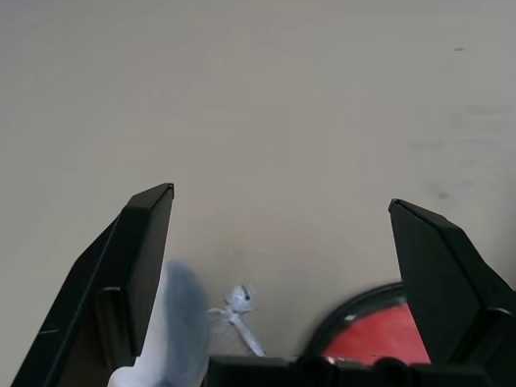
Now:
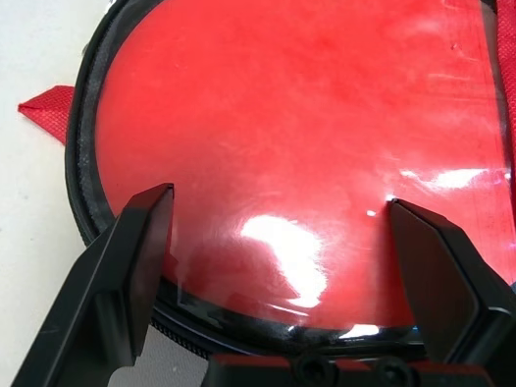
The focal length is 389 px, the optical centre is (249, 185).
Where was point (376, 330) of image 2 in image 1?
out of view
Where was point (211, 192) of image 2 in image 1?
out of view
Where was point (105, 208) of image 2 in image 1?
out of view
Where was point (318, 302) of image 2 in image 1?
out of view
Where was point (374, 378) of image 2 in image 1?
on the gripper
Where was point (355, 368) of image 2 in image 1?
on the gripper
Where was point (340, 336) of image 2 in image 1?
out of view
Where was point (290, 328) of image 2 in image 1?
out of view
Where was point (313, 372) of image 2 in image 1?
on the gripper
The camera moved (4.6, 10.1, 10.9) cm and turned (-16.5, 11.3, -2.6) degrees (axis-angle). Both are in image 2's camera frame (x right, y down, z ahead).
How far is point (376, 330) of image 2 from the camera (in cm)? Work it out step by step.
In image 1: out of view, so can't triangulate
Depth ≈ 11.7 cm
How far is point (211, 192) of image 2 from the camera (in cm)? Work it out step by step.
In image 1: out of view, so can't triangulate
Depth ≈ 13.1 cm
